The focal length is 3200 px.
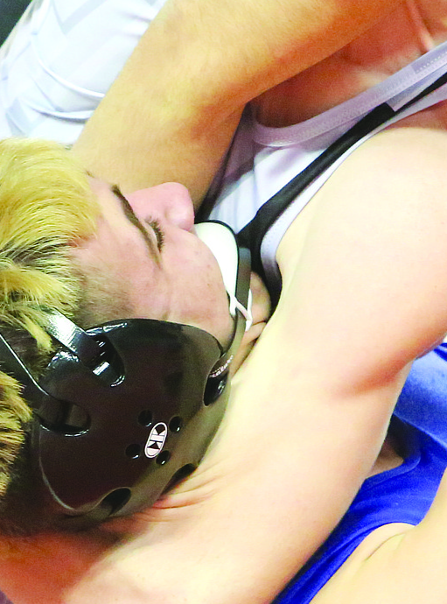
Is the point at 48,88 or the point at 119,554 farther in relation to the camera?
the point at 48,88

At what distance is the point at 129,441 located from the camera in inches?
129

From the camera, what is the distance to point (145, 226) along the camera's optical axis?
3562 millimetres

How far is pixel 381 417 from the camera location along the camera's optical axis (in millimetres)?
3534

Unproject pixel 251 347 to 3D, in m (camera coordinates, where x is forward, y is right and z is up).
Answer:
(3.84, 0.03, -0.05)

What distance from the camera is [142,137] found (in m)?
3.80

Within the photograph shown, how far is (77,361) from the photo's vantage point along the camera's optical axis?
10.5ft

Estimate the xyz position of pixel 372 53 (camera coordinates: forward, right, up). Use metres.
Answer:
(3.85, 0.18, 0.30)

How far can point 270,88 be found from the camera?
384cm

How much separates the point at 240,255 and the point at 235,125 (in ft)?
0.64

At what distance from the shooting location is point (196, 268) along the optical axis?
141 inches

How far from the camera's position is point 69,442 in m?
3.19

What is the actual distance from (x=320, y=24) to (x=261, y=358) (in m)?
0.40

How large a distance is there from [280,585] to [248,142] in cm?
80

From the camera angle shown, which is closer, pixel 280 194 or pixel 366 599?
pixel 366 599

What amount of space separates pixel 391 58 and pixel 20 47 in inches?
28.9

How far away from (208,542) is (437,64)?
0.70m

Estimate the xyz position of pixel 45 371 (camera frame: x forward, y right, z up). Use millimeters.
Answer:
(3194, -177, -69)

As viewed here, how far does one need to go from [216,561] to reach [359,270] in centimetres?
36

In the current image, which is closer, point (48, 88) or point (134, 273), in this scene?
point (134, 273)

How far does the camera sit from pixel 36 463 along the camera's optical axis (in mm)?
3186
